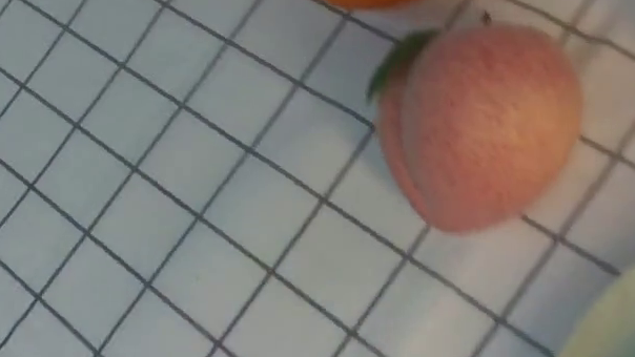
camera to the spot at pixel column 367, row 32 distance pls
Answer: 46.5 centimetres
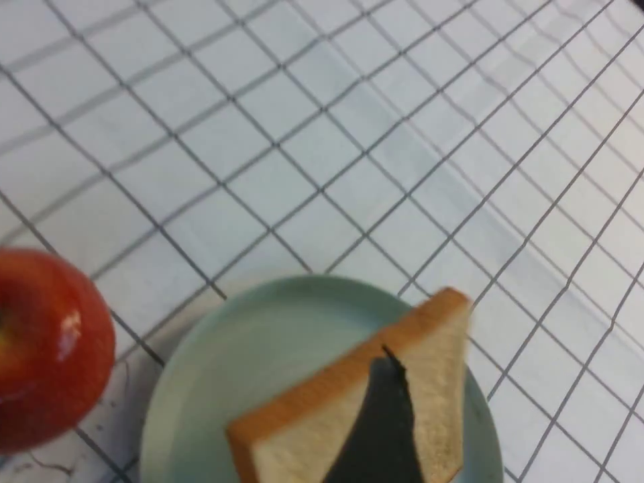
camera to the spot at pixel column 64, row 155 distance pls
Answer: 39.3 centimetres
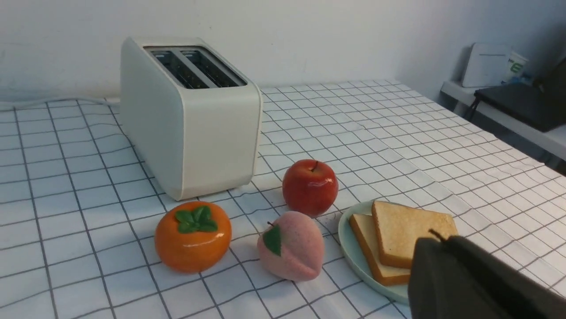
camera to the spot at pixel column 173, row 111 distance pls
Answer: 48.2 centimetres
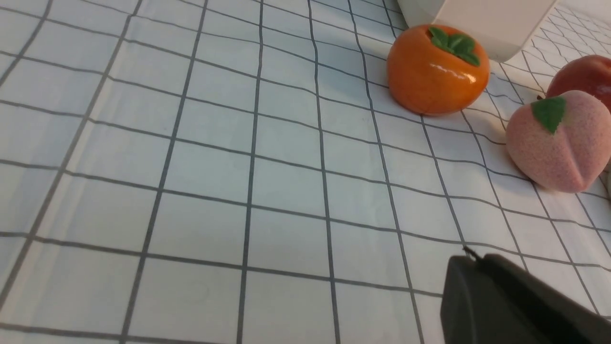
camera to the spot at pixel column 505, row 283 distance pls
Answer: 9.9 centimetres
